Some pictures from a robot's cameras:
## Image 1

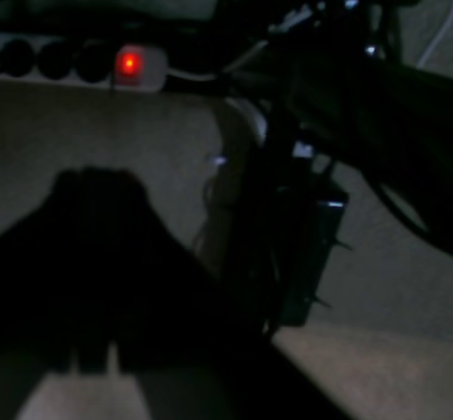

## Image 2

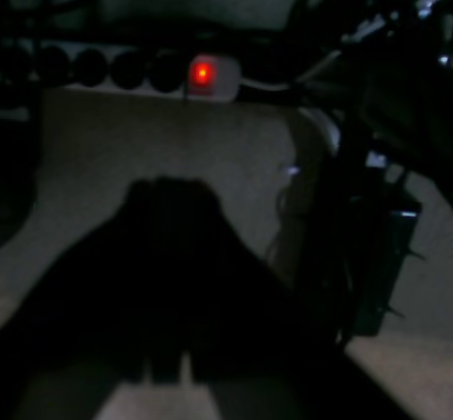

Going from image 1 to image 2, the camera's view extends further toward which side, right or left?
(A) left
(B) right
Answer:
(A) left
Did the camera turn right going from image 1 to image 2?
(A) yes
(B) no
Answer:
(B) no
